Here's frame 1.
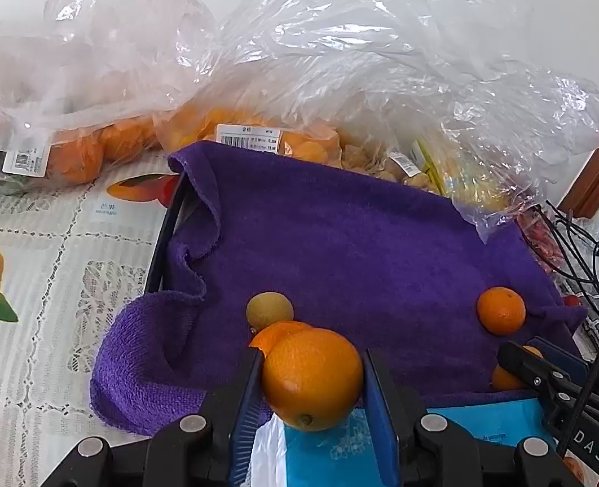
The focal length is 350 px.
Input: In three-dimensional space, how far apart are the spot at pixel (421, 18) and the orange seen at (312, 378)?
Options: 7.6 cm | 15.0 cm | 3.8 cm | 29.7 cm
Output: 15.0 cm
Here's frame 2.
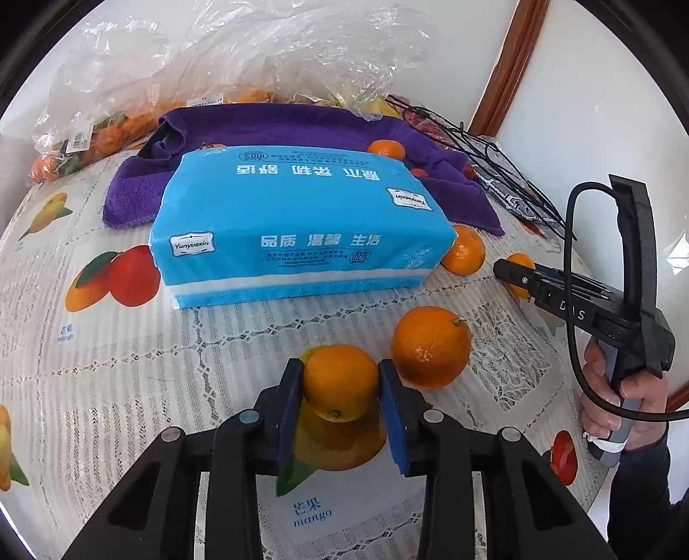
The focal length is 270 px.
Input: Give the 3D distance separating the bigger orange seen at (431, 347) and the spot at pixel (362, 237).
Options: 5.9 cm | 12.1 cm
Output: 5.9 cm
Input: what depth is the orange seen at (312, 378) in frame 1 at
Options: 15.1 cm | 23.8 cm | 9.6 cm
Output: 9.6 cm
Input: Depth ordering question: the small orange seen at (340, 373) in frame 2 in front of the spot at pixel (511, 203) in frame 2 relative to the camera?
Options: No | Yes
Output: Yes
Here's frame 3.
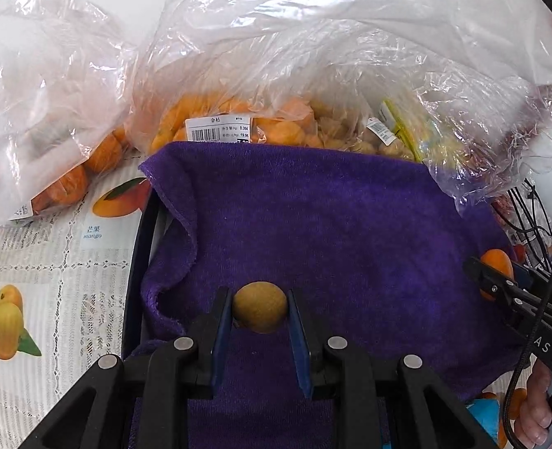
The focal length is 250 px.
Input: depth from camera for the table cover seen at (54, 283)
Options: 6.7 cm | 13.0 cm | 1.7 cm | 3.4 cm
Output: 13.0 cm
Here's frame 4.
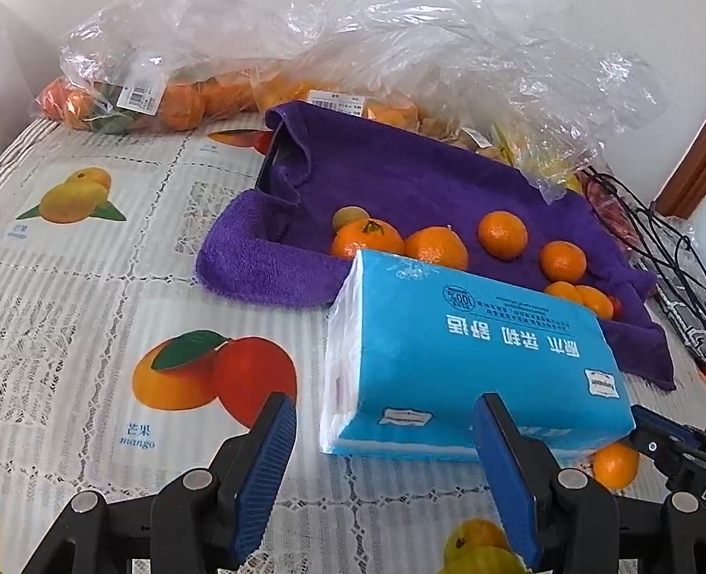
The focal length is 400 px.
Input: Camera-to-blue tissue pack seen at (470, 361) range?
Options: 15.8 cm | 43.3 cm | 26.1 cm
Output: 15.8 cm
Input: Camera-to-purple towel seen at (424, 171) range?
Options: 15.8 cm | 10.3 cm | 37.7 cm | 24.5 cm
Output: 37.7 cm
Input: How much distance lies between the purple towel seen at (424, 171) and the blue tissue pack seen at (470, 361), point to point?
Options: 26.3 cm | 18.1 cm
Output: 26.3 cm
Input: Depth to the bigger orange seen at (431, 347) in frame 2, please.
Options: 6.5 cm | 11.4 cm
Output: 11.4 cm
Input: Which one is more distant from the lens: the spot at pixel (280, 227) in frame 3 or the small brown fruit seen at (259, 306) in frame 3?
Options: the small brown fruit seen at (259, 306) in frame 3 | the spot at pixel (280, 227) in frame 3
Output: the spot at pixel (280, 227) in frame 3
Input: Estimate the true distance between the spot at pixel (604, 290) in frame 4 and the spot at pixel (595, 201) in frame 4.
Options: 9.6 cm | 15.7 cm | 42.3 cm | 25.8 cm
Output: 15.7 cm
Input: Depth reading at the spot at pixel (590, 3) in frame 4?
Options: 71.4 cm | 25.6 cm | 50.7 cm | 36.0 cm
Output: 36.0 cm
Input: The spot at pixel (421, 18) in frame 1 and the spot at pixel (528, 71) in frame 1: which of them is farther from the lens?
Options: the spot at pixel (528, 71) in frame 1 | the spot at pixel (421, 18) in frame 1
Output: the spot at pixel (528, 71) in frame 1
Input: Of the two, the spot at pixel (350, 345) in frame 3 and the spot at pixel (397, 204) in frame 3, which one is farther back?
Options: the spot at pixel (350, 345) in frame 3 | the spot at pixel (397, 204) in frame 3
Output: the spot at pixel (397, 204) in frame 3
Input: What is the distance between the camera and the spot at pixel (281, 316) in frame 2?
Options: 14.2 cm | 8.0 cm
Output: 14.2 cm
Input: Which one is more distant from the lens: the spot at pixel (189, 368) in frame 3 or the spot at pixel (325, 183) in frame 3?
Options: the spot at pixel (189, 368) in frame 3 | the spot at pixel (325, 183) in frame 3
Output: the spot at pixel (325, 183) in frame 3
